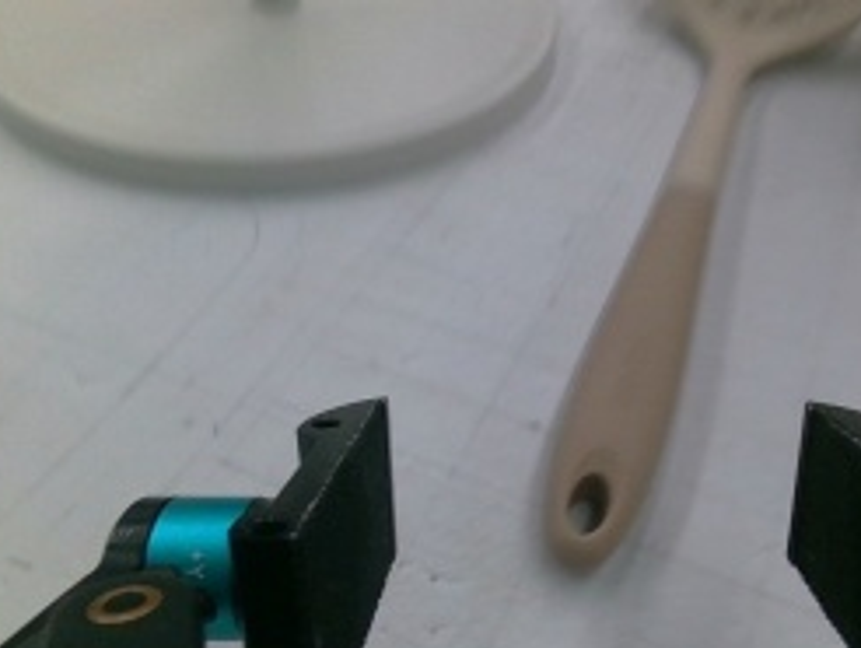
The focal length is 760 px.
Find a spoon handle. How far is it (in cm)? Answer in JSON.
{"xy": [628, 376], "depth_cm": 17.6}
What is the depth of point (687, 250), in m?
0.213
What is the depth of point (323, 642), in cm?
7.7
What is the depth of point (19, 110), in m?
0.233
